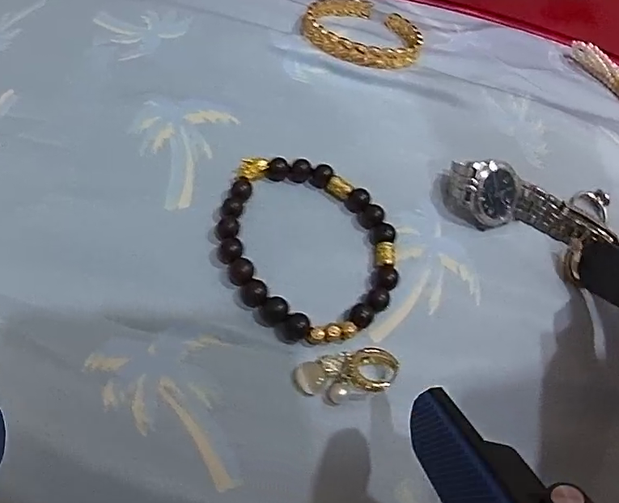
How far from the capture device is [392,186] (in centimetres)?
18.3

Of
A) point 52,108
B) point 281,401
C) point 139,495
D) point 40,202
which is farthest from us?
point 52,108

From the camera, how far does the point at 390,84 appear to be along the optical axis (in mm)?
214

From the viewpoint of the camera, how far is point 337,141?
191 mm

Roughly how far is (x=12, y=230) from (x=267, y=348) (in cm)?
9.6

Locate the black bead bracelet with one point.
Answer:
[228, 243]

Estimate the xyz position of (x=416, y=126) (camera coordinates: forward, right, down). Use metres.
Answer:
(0.202, 0.046, -0.052)

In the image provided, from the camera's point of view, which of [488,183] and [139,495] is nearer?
[139,495]

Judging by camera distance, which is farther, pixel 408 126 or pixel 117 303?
pixel 408 126

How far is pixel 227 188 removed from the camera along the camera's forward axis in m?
0.171

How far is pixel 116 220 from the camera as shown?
0.157 meters

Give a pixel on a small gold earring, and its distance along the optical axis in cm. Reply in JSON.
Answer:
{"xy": [349, 373], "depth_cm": 14.0}

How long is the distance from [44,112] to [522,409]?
21.0 cm

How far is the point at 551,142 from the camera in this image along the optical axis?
0.701ft

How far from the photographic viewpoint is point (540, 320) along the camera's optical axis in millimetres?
164

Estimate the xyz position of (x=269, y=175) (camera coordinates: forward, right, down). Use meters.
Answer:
(0.175, -0.014, -0.027)

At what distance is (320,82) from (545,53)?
162mm

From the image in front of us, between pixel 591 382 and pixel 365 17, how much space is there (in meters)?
0.205

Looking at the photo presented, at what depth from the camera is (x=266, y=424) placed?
131mm
